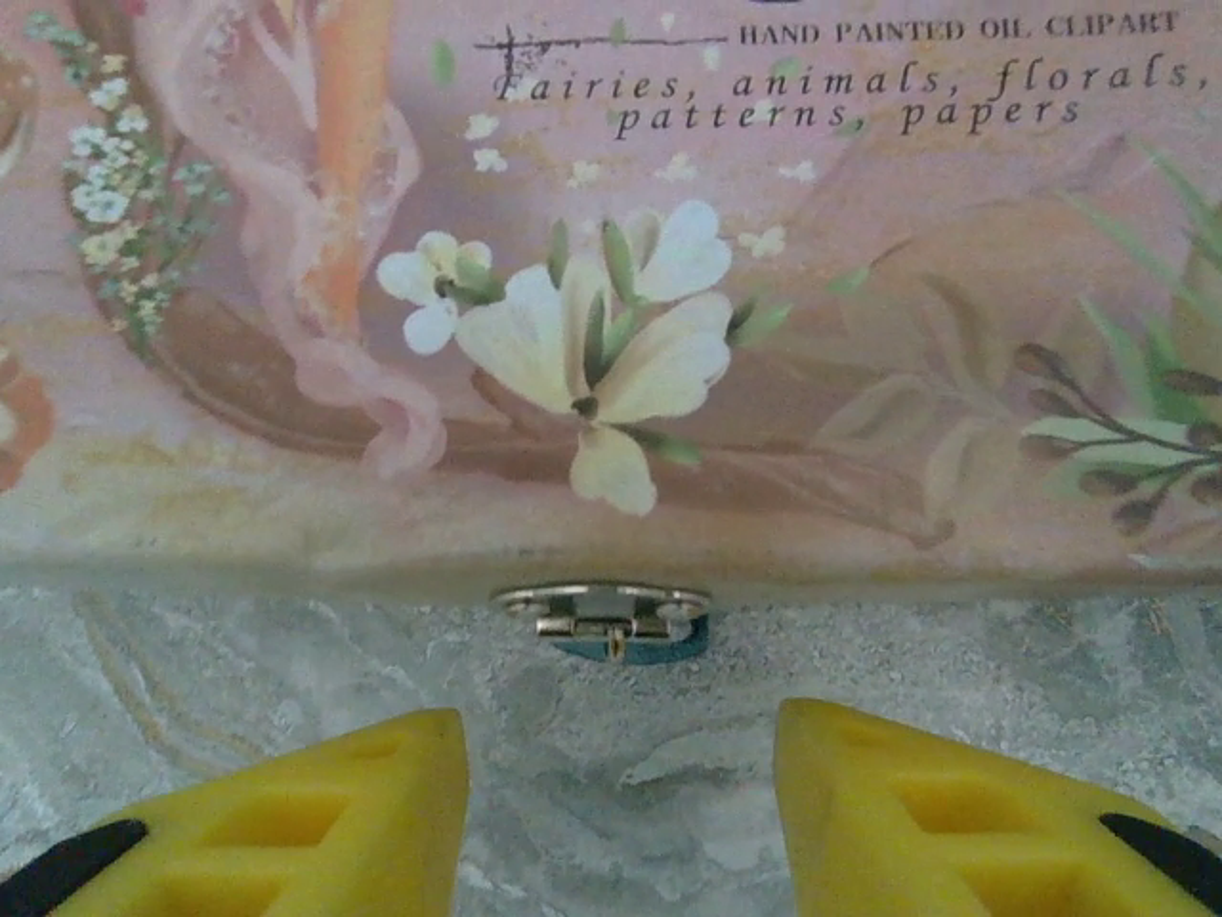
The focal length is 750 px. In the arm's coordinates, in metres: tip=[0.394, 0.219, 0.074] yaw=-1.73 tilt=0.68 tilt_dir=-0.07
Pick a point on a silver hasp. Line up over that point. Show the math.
Silver hasp: pixel (602, 606)
Where the gripper would land: (642, 702)
Gap right in the image ≈ -0.001 m
Gap up in the image ≈ 0.016 m
Image right, in the arm's axes = (cos(yaw), sin(yaw)) = (cos(-1.73), sin(-1.73)) = (-0.159, -0.987)
Image up, in the arm's axes = (-sin(yaw), cos(yaw)) = (0.987, -0.159)
Move = gap right · image right + gap up · image up = -0.001 · (-0.159, -0.987) + 0.016 · (0.987, -0.159) = (0.016, -0.002) m
Target = tip + move = (0.394, 0.219) + (0.016, -0.002) = (0.410, 0.217) m
Distance to move = √(0.016² + (-0.002)²) = 0.016 m
Lined up before moving (within 0.02 m)? 0.016 < 0.02, so yes
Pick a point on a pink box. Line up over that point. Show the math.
Pink box: pixel (611, 289)
Where the gripper would land: (642, 702)
Gap right in the image ≈ 0.002 m
Gap up in the image ≈ 0.047 m
Image right, in the arm's axes = (cos(yaw), sin(yaw)) = (cos(-1.73), sin(-1.73)) = (-0.159, -0.987)
Image up, in the arm's axes = (-sin(yaw), cos(yaw)) = (0.987, -0.159)
Move = gap right · image right + gap up · image up = 0.002 · (-0.159, -0.987) + 0.047 · (0.987, -0.159) = (0.046, -0.009) m
Target = tip + move = (0.394, 0.219) + (0.046, -0.009) = (0.440, 0.210) m
Distance to move = √(0.046² + (-0.009)²) = 0.047 m
Lined up before moving (within 0.02 m)? 0.047 ≥ 0.02, so no
